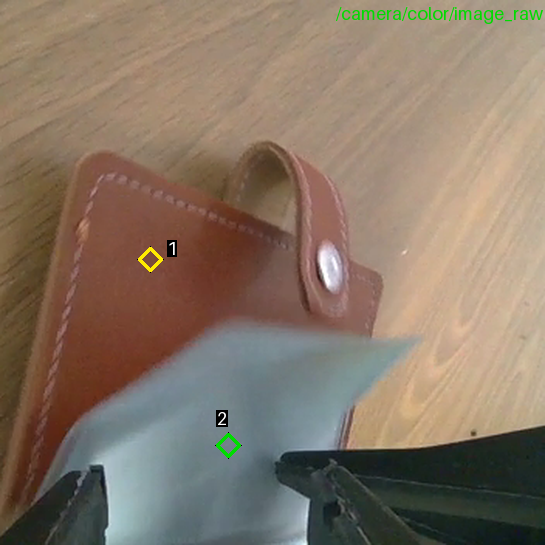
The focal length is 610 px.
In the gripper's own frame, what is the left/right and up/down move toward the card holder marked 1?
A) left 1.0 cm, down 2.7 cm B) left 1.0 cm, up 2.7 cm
B)
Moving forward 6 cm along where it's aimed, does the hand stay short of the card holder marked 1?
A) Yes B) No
B)
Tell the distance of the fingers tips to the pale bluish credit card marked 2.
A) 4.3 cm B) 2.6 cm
A)
